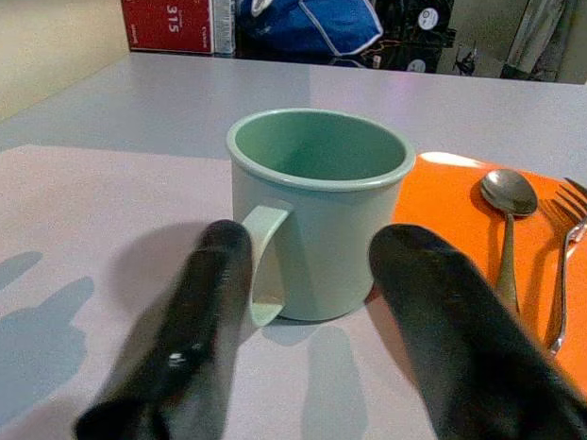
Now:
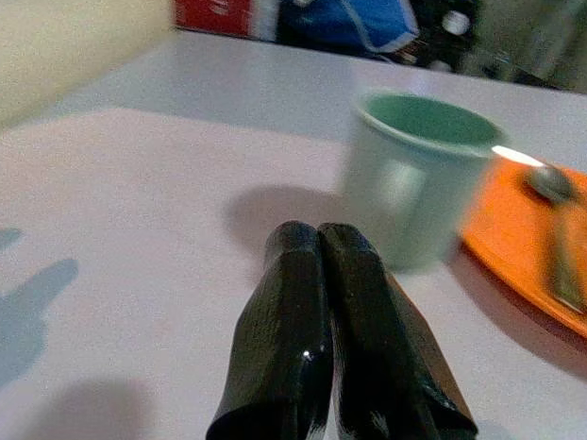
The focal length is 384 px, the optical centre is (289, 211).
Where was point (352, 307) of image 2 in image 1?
on the gripper
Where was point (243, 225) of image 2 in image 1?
[131, 275]
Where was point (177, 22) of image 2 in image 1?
[131, 44]
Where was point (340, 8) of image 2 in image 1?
[299, 15]
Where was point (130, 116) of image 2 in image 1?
[42, 153]
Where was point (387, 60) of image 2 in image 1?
[355, 64]
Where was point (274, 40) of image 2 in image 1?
[232, 53]
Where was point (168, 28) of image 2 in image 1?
[122, 51]
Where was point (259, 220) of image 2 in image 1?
[152, 267]
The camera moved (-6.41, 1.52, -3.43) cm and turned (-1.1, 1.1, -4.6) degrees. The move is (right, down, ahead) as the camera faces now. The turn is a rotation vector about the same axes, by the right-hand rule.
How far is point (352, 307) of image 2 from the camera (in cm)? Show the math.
In image 1: it moves with the camera, so can't triangulate
Depth by eye ≈ 6.5 cm
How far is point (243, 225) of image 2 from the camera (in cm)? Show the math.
In image 1: (131, 275)
Lens distortion: small
Without the rotation = (131, 275) rotated by (1.1, -1.1, 4.6) degrees = (118, 255)
Shift in x = 118 − 243 = -125 px
Pixels from centre = 118 − 289 = -171 px
Depth = (focal length × move right − pixels from centre × move ahead) / shift = (384 × (-6.41) − (-171) × (-3.43)) / (-125) = (-2461.44 − 586.53) / (-125) = -3047.97 / (-125) = 24.4 cm
